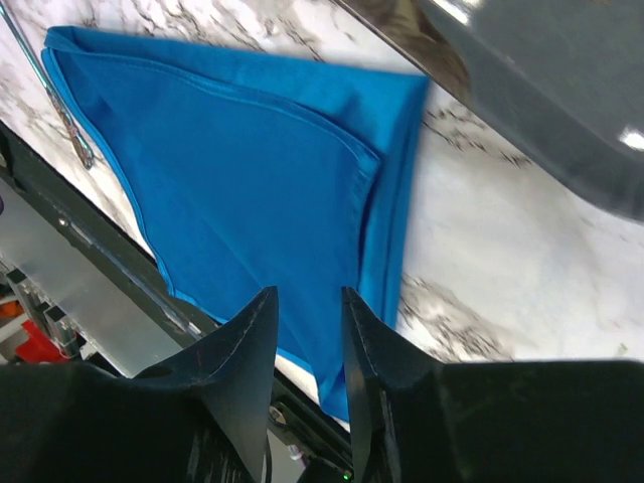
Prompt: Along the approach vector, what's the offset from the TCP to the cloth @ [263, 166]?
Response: 3.4 inches

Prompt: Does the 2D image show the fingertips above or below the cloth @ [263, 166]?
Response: Below

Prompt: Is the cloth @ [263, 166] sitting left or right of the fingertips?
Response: Left

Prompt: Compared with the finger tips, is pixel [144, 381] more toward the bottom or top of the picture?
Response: Bottom

